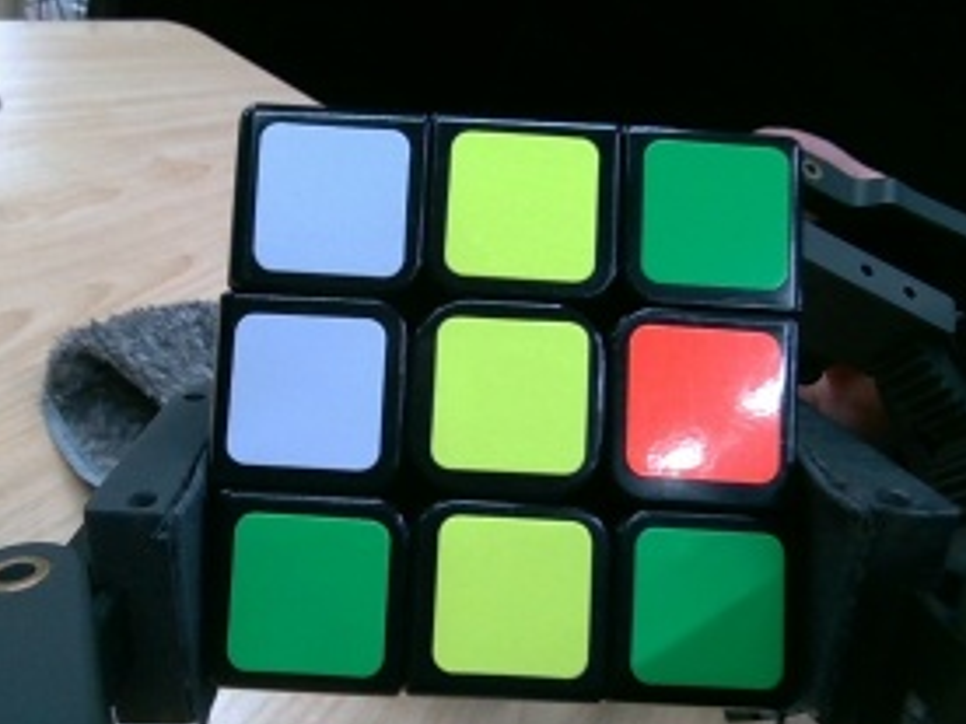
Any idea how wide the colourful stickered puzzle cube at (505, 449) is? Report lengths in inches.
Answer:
2.5in.
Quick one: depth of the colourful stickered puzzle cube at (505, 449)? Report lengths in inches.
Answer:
3.2in.
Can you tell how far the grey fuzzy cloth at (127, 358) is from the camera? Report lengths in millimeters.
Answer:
222mm.
